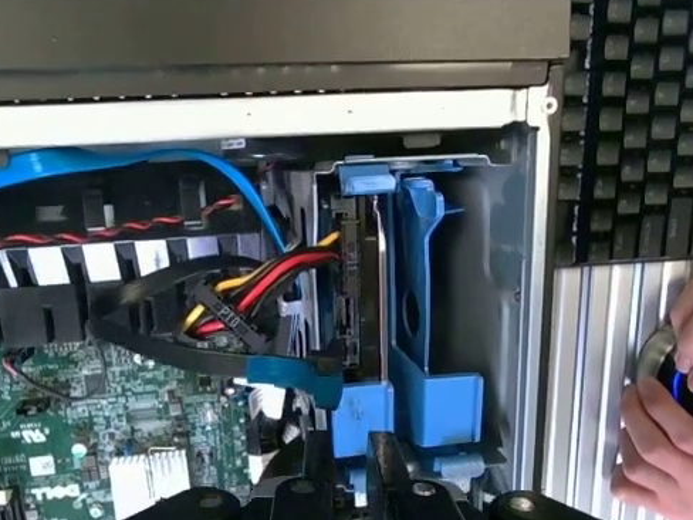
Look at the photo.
[INFO] farther from lens, the surface at [17, 429] or the surface at [551, 480]: The surface at [551, 480].
[INFO] straight-line distance the surface at [17, 429] to the surface at [551, 480]: 0.364 metres.
[INFO] depth reading for the surface at [323, 394]: 0.143 metres.
